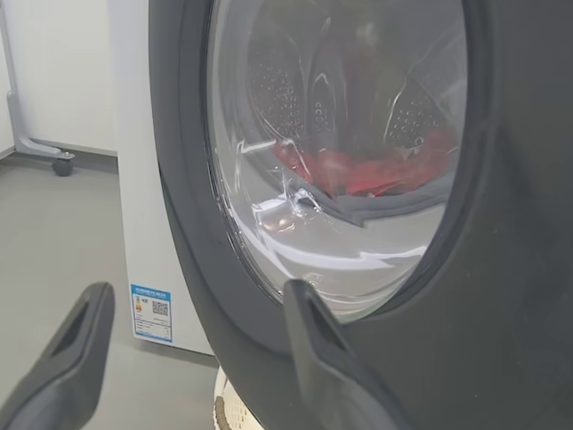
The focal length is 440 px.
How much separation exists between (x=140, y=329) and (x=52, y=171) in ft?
2.442

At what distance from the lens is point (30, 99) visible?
1.080 metres

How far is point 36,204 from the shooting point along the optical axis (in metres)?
1.015

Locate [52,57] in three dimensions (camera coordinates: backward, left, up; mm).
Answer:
(-1021, 579, 403)

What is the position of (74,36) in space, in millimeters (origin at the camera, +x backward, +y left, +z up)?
(-992, 505, 438)

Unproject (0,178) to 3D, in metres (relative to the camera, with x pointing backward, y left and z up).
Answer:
(-1.103, 0.799, 0.111)

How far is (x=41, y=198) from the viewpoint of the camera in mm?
1042

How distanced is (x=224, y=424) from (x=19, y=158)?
1165 millimetres

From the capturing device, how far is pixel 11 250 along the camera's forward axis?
0.828 meters

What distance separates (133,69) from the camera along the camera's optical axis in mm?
480

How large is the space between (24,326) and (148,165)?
385 millimetres

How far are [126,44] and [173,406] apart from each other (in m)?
0.479

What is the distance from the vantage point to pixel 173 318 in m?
0.656

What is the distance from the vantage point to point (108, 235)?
943 mm

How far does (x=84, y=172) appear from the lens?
1.203m

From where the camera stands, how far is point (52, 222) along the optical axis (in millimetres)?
953

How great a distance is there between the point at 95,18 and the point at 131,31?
2.081 feet
